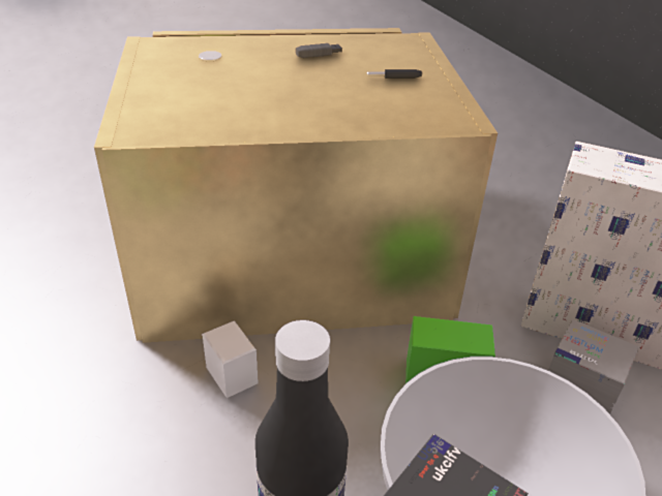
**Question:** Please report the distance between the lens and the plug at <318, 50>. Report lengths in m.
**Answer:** 0.681

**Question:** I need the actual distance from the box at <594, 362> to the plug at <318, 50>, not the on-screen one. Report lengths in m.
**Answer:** 0.411

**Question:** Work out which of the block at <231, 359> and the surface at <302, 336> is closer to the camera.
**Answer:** surface at <302, 336>

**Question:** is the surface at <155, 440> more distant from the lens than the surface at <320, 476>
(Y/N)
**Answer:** Y

